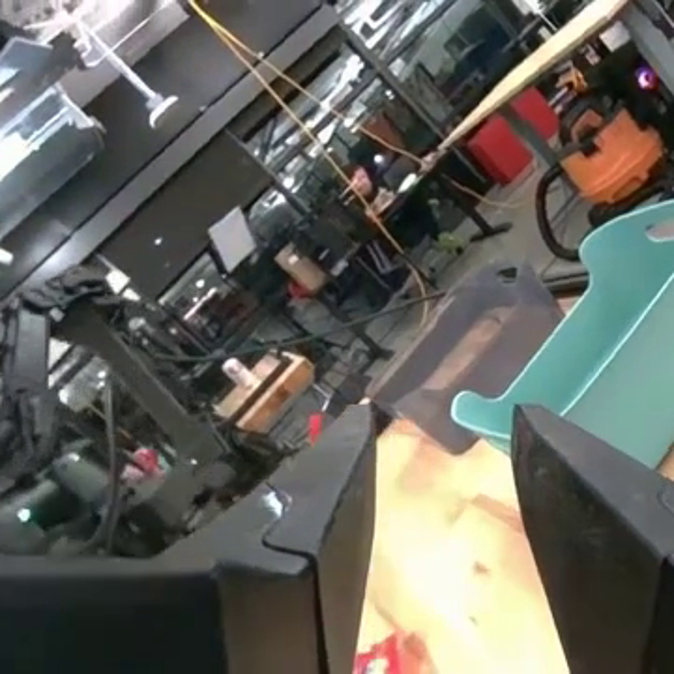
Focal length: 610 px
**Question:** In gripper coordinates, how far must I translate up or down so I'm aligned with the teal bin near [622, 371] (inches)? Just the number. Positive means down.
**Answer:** 3.1

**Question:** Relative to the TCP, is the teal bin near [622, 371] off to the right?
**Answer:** Yep

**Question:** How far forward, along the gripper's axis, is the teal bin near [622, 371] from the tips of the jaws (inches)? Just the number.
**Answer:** 7.9

